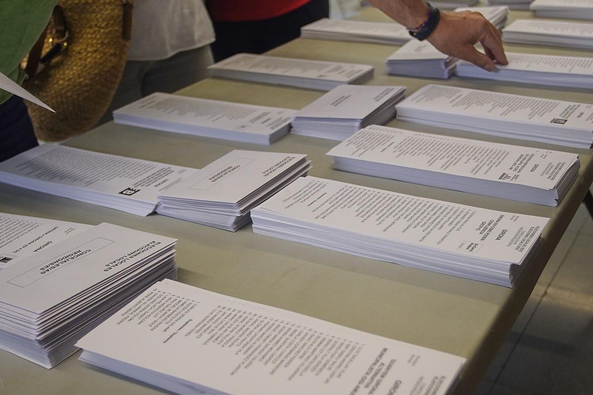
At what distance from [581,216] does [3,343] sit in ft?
6.67

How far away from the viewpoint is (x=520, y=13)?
194 centimetres

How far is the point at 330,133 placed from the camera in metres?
1.22

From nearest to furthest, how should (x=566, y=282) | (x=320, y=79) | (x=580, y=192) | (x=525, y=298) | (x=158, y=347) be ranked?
(x=158, y=347) < (x=525, y=298) < (x=580, y=192) < (x=320, y=79) < (x=566, y=282)

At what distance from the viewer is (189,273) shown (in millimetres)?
853

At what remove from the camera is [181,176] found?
1.09m

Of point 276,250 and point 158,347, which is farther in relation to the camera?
point 276,250

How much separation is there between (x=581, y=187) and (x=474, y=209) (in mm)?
221

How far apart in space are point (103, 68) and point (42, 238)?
1.86 feet

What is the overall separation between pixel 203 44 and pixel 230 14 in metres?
0.33

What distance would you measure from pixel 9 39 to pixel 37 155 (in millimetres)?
207

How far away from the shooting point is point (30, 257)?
814mm

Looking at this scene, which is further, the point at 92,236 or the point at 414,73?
the point at 414,73

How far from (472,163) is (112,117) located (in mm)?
1054

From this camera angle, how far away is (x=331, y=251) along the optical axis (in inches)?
34.5

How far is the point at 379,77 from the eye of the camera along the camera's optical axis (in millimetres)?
1527

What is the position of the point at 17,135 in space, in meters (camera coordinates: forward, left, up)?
(1.30, 0.50, 0.11)

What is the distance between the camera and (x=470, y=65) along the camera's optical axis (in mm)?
1460

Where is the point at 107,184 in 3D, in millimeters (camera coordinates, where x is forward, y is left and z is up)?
(1086, 284, 19)

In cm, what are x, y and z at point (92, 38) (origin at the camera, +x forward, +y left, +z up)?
(139, 39, 30)

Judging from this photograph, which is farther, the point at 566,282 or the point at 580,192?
the point at 566,282

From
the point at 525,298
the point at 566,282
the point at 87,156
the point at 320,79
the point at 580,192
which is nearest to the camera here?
the point at 525,298

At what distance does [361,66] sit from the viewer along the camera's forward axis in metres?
1.55
